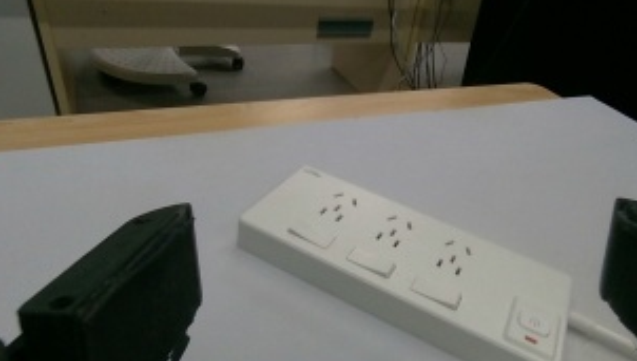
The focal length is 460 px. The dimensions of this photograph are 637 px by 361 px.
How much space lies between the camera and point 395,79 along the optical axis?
182.9 centimetres

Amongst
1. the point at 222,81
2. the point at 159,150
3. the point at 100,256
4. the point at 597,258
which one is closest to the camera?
the point at 100,256

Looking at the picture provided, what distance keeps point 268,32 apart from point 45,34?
2.054ft

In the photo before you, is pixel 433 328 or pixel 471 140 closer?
pixel 433 328

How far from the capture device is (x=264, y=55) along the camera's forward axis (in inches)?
93.19

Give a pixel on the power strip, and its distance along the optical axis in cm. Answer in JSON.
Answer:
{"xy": [406, 275], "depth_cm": 27.9}

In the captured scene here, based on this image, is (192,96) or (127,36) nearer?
(127,36)

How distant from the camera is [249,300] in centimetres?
28.3

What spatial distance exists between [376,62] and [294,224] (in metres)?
1.737

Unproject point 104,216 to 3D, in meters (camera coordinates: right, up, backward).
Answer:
(-0.151, -0.026, -0.335)

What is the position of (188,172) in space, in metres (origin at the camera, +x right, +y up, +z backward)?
(-0.107, 0.007, -0.390)

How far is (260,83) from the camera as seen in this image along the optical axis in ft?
6.874

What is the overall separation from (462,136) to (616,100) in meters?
0.909

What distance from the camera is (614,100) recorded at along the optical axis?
114.6cm

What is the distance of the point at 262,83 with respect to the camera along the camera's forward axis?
6.880ft

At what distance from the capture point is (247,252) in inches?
12.47

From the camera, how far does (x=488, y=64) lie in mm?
1532

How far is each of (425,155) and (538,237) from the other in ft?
0.451
